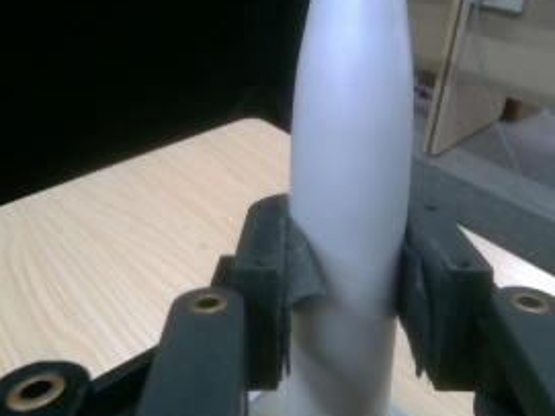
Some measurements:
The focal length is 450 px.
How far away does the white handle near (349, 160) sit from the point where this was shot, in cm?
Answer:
Roughly 8.4 cm from the viewpoint.
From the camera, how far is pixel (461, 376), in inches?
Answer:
About 3.0 in.
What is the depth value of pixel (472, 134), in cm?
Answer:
Around 163.0 cm.
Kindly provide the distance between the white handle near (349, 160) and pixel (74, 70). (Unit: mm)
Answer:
Roughly 684 mm.
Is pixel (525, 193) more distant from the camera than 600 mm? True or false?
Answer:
True.
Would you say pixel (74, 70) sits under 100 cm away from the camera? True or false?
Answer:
True.
